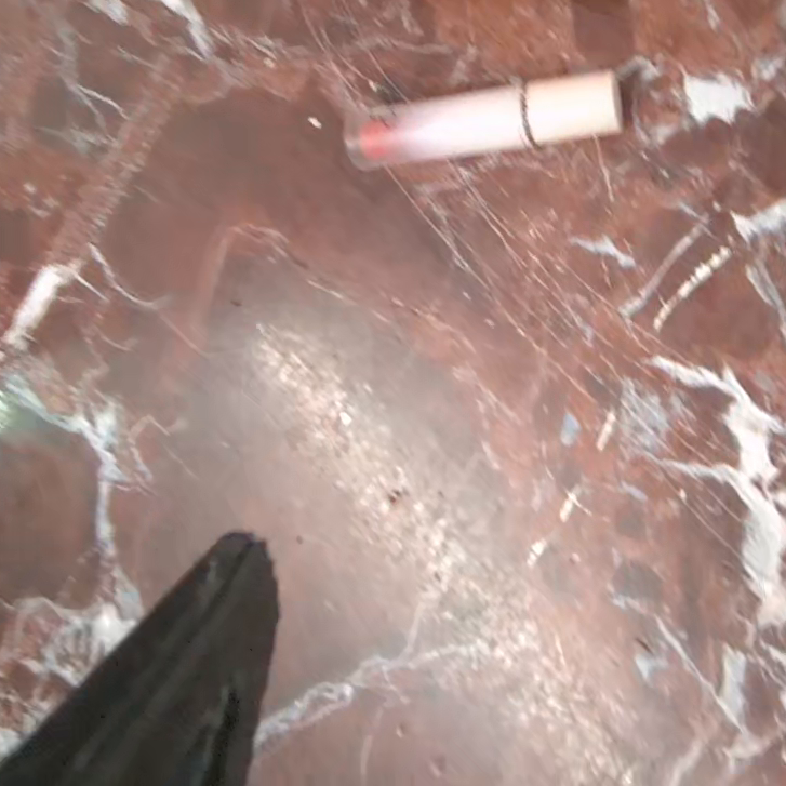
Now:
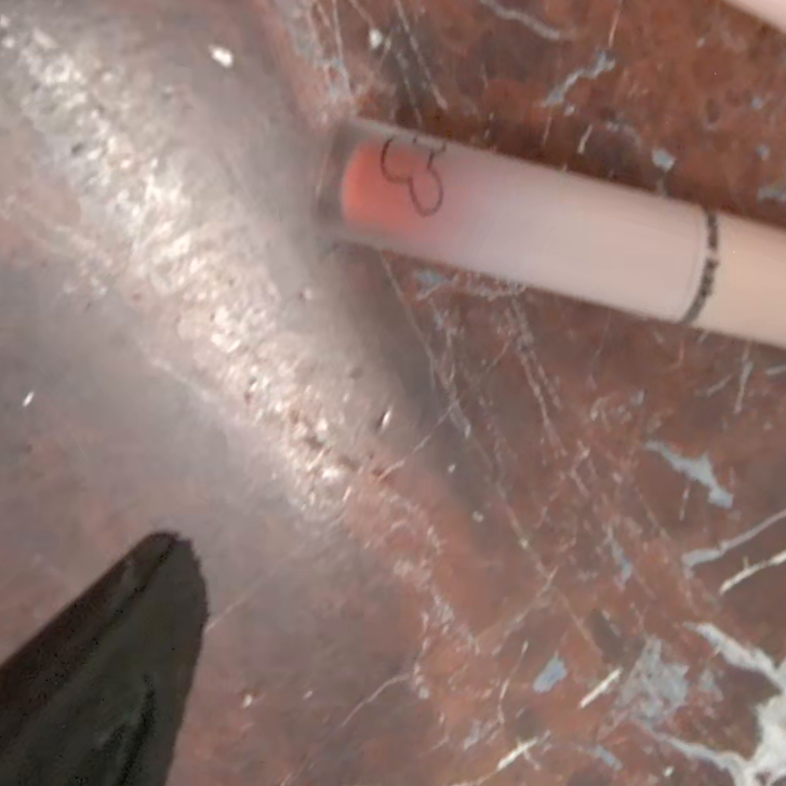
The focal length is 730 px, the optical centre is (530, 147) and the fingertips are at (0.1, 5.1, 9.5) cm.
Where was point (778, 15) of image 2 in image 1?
out of view
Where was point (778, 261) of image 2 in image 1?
[559, 85]
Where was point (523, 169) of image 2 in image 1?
[435, 101]
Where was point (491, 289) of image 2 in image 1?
[454, 181]
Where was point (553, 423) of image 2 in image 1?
[512, 247]
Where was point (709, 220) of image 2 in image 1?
[523, 86]
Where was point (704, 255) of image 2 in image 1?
[520, 97]
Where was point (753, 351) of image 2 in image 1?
[604, 161]
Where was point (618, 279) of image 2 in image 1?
[484, 125]
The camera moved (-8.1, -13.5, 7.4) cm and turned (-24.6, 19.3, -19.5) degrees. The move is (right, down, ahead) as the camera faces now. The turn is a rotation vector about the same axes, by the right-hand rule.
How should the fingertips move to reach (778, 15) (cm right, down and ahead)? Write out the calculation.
In image 1: out of view, so can't triangulate
Depth by eye ≈ 11.3 cm
Right of the camera ≈ 3.9 cm
Down from the camera ≈ -1.9 cm
From the fingertips = (right, down, depth) − fingertips = (3.9, -1.9, 11.3) − (0.1, 5.1, 9.5) = (3.8, -7.0, 1.8) cm
Would the fingertips close on that exact spot? no
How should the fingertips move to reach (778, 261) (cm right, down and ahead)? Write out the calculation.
In image 1: (559, 85)
Lens distortion: small
Corrected for the turn = (559, 85) rotated by (24.6, -19.3, 19.5) degrees = (378, -302)
Disparity in y = -302 − 261 = -563 px
Pixels from centre = -302 − 147 = -449 px
Depth = (focal length × move down − pixels from centre × move ahead) ÷ disparity = (730 × (-13.5) − (-449) × 7.4) ÷ (-563) = (-9855 − (-3322.6)) ÷ (-563) = -6532.4 ÷ (-563) = 11.6 cm
Right of the camera = (x − centre x) × depth ÷ focal length = (778 − 530) × 11.6 ÷ 730 = 3.9 cm
Down from the camera = (y − centre y) × depth ÷ focal length = (261 − 147) × 11.6 ÷ 730 = 1.8 cm
From the fingertips = (right, down, depth) − fingertips = (3.9, 1.8, 11.6) − (0.1, 5.1, 9.5) = (3.8, -3.3, 2.1) cm
Would the fingertips close on that exact spot? no
